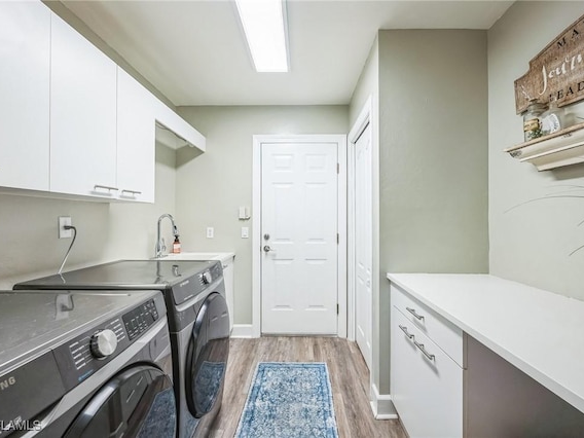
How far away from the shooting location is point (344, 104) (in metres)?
3.02

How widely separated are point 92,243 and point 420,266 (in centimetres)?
204

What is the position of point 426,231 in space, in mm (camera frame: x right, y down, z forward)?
(840, 80, 1817)

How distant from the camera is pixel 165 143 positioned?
285 cm

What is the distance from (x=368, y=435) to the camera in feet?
5.41

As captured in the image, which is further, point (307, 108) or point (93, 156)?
point (307, 108)

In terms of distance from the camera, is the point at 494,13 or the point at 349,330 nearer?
the point at 494,13

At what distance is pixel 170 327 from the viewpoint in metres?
1.21

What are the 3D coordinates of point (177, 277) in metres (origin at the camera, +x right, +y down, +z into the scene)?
(-0.53, 0.27, 1.39)

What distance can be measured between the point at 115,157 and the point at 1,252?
0.62m

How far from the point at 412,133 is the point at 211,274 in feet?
4.88

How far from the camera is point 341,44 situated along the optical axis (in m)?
2.00

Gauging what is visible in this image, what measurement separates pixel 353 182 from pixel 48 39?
93.1 inches

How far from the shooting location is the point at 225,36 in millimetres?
1918

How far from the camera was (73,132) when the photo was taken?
1.25 metres

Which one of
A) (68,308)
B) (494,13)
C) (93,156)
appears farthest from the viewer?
(494,13)

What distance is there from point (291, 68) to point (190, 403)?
2.26m

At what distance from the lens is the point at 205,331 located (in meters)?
1.41

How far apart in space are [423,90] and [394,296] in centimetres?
129

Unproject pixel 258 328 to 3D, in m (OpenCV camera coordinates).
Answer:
(-0.34, 1.13, 3.05)

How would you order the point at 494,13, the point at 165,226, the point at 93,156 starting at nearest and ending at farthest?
the point at 93,156
the point at 494,13
the point at 165,226

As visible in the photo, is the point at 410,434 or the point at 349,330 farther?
the point at 349,330

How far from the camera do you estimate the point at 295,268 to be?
306 centimetres
